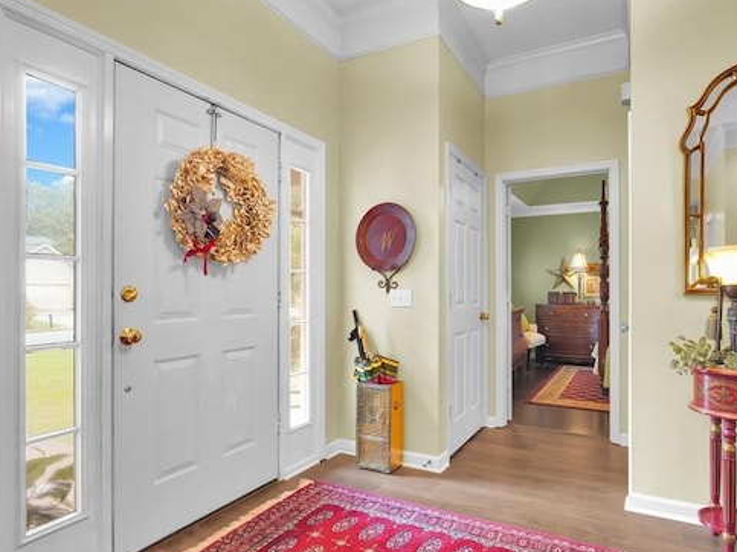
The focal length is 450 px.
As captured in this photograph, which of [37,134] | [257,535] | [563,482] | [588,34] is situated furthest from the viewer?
[588,34]

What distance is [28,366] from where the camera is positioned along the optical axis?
1782 mm

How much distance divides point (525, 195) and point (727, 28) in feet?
18.7

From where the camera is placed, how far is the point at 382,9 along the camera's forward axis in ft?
10.3

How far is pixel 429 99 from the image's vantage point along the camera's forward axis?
3.01 metres

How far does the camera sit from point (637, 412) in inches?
89.3

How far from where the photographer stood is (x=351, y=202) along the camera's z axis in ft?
10.9

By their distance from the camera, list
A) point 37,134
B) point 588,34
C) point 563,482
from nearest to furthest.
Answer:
point 37,134 < point 563,482 < point 588,34

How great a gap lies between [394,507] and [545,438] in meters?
1.65

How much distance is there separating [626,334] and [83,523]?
3490 mm

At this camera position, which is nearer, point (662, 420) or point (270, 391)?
point (662, 420)

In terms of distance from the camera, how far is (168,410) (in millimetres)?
2224

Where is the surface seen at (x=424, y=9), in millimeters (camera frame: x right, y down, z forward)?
(392, -1788, 3017)

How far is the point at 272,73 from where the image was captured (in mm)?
2826

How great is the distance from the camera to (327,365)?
3202 mm

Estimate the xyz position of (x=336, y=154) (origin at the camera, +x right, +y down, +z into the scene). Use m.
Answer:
(-0.22, -0.89, 3.34)

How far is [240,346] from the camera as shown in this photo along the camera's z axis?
8.44 ft

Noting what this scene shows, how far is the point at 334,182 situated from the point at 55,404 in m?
2.11

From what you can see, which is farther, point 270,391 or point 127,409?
point 270,391

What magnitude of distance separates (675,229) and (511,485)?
1.75 meters

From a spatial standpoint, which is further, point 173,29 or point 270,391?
point 270,391

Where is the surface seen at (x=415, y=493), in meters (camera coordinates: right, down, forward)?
(0.29, 1.28, 2.58)

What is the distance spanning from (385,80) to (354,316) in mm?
1689
